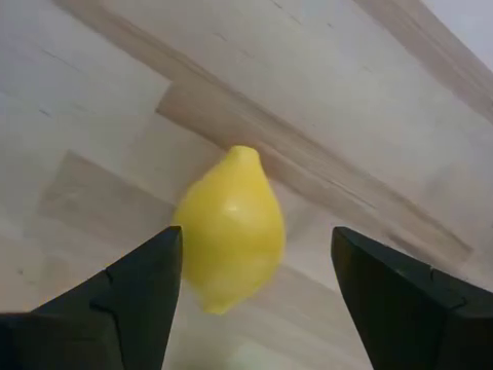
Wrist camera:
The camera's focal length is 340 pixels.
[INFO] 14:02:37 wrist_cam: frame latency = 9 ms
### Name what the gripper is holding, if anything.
nothing

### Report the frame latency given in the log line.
9 ms

### How far is the yellow lemon at <228, 228> in front of your fingers, counting only the direction they point, in centimeters? Roughly is fine. Digits only.
2

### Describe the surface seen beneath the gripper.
a wood-look surface with planks

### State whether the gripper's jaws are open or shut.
The jaws are open.

